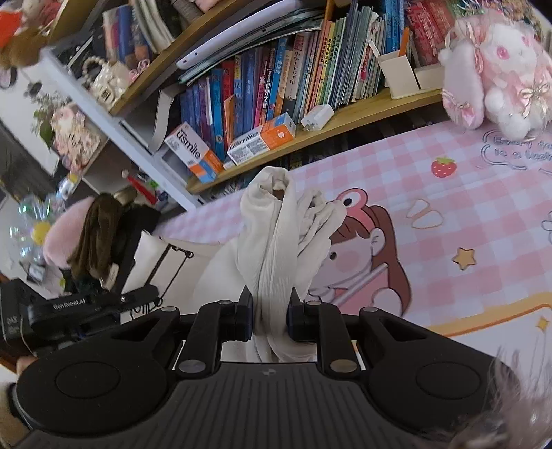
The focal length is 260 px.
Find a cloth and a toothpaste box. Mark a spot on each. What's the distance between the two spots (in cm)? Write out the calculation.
Cloth: pixel (90, 258), depth ≈ 59.2 cm
Toothpaste box: pixel (183, 141), depth ≈ 50.4 cm
Offset across the image ≈ 40.9 cm
Depth offset = 59.2 - 50.4 = 8.8 cm
Total distance = √(offset across the image² + depth offset²) = √(40.9² + 8.8²) = 41.8 cm
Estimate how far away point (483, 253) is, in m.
0.183
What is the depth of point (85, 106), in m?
0.432
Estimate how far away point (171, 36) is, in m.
0.298
